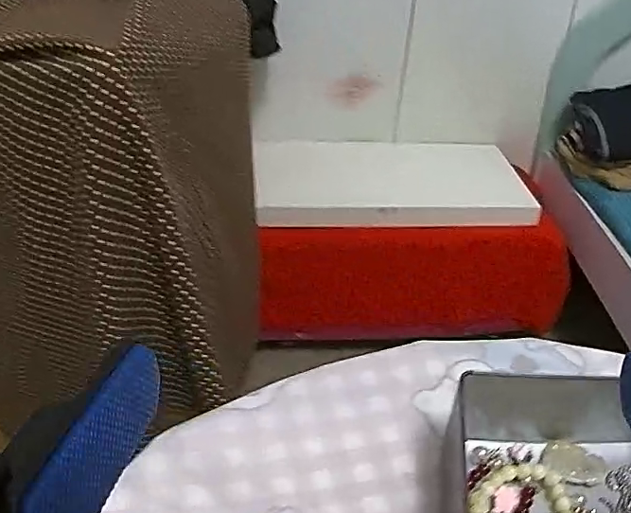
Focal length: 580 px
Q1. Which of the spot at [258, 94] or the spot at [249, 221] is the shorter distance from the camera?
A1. spot at [249, 221]

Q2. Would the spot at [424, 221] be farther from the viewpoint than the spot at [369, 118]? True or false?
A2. False

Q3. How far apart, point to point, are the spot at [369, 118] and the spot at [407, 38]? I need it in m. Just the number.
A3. 0.22

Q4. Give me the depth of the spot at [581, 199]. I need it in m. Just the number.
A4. 1.19

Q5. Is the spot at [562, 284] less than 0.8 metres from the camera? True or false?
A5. False

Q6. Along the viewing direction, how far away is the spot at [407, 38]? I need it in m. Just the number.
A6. 1.25

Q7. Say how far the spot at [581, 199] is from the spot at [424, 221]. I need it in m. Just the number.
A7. 0.37

